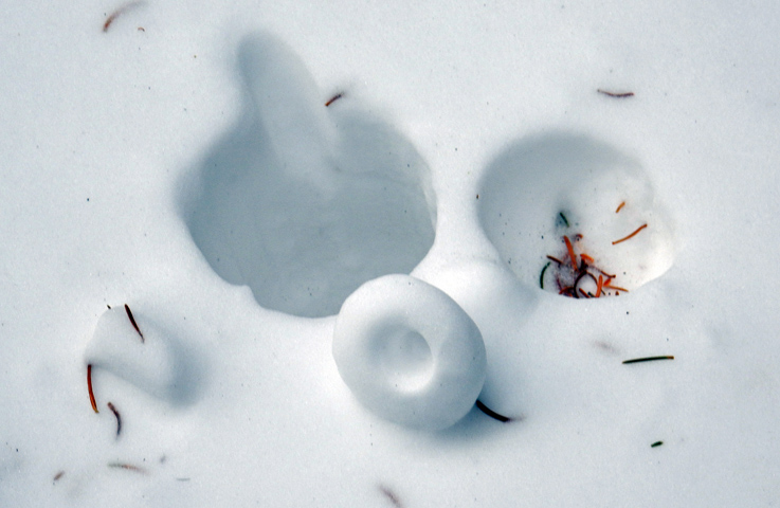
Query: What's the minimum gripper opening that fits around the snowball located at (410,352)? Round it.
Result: approx. 5 cm
